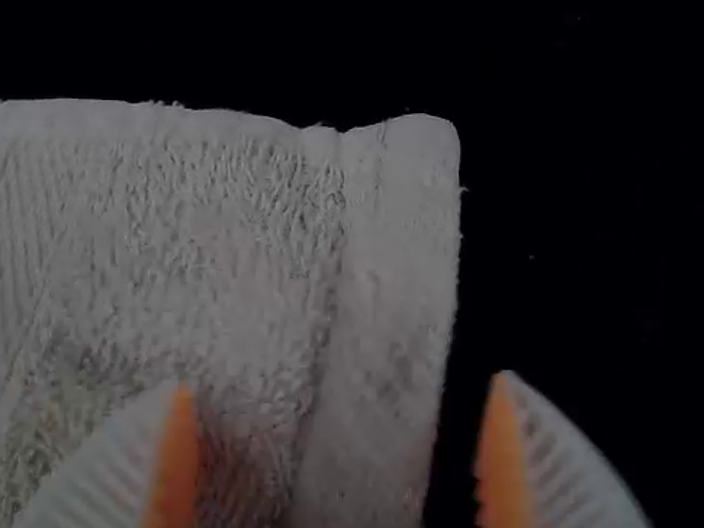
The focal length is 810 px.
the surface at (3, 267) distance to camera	5.1 in
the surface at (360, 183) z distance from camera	5.2 in
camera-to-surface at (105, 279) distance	5.0 in
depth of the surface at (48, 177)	5.3 in
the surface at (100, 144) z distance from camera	5.4 in
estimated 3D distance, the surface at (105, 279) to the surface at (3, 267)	0.8 in
